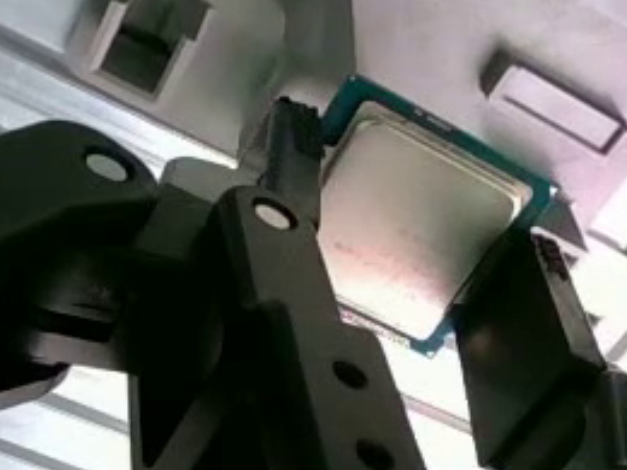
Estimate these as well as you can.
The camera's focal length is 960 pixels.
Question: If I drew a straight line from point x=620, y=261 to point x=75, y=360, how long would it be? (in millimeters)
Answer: 349

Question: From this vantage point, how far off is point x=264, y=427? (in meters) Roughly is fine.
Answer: 0.09

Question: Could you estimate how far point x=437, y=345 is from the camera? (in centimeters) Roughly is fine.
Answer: 16

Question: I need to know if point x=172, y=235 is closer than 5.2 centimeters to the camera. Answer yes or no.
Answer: No

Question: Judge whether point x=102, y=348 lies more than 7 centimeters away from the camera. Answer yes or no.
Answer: Yes

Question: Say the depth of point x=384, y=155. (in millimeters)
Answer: 141

